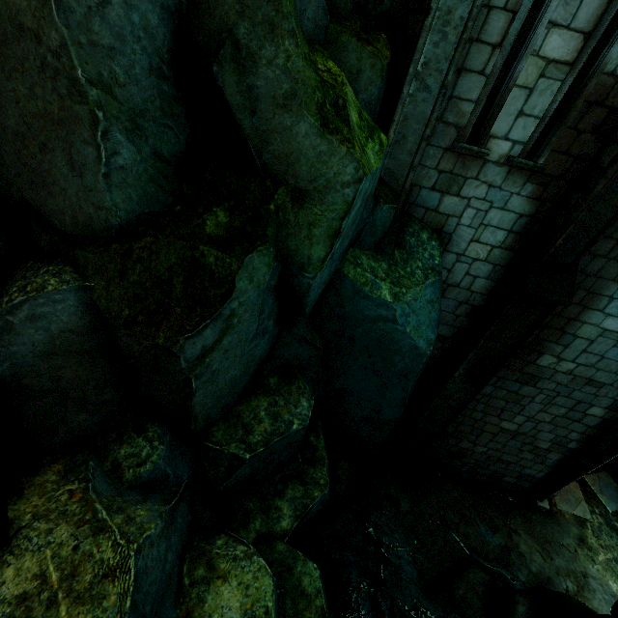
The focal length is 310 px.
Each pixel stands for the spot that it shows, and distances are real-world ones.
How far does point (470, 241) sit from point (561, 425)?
5882mm

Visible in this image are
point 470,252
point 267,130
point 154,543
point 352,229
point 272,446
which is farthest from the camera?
point 470,252

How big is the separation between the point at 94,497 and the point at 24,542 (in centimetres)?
42

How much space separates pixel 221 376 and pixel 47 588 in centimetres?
179

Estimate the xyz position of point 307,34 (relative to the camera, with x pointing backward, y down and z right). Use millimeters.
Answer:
(-3400, -3023, -16)

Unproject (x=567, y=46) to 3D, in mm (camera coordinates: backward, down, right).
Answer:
(-4027, -3417, 3367)

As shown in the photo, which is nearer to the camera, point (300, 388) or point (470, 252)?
point (300, 388)

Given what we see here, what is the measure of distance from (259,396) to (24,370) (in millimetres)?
2365

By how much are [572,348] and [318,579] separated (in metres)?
6.78

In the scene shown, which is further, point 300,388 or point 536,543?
point 536,543

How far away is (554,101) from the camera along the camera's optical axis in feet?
14.4

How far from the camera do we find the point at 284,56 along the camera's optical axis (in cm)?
272

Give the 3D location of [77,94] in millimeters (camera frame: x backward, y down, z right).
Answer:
(-2047, -1423, -1532)

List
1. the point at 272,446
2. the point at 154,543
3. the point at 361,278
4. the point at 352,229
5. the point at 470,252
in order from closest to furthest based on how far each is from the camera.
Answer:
1. the point at 154,543
2. the point at 272,446
3. the point at 352,229
4. the point at 361,278
5. the point at 470,252

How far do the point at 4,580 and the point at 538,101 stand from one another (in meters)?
7.42

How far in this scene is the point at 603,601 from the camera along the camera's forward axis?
8.13m

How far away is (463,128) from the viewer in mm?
4844

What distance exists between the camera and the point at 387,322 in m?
5.02

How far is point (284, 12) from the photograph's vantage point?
259 centimetres

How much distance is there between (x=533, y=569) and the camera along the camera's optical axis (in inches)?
332

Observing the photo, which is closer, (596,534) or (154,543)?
(154,543)

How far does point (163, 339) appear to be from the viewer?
246 cm

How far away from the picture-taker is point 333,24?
386 centimetres
